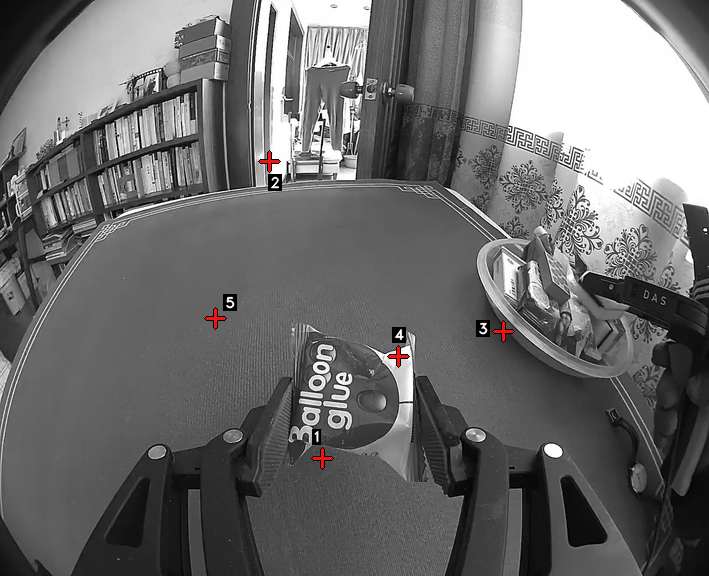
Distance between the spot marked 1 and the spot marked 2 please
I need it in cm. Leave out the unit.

252.1

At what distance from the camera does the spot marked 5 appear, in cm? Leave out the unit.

22.6

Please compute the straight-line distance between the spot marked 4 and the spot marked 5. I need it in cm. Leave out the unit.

18.5

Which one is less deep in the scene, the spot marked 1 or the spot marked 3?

spot marked 1

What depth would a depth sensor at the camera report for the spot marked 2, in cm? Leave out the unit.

208.0

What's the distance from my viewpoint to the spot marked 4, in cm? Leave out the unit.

11.4

